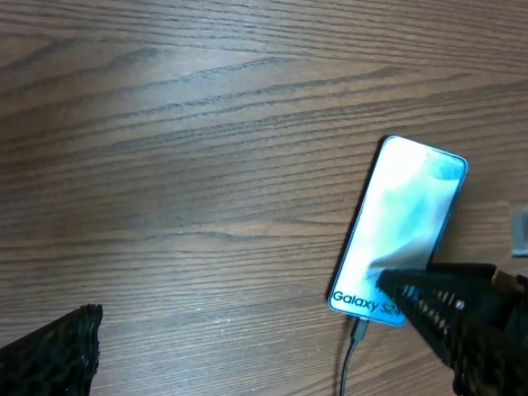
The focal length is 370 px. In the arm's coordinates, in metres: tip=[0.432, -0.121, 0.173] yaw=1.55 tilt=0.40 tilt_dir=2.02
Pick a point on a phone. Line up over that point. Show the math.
Phone: pixel (418, 174)
Where the gripper would land: (189, 185)
Error right in the picture ≈ 0.192 m
Error up in the picture ≈ -0.002 m
Picture right, in the arm's axes = (cos(yaw), sin(yaw)) = (cos(1.55), sin(1.55)) = (0.021, 1.000)
Picture up, in the arm's axes = (-sin(yaw), cos(yaw)) = (-1.000, 0.021)
Move = error right × picture right + error up × picture up = 0.192 × (0.021, 1.000) + (-0.002) × (-1.000, 0.021) = (0.006, 0.192) m
New position = tip + move = (0.432, -0.121) + (0.006, 0.192) = (0.438, 0.071) m
Distance to move = √(0.006² + 0.192²) = 0.192 m
Lined up already (within 0.02 m)? 0.192 ≥ 0.02, so no
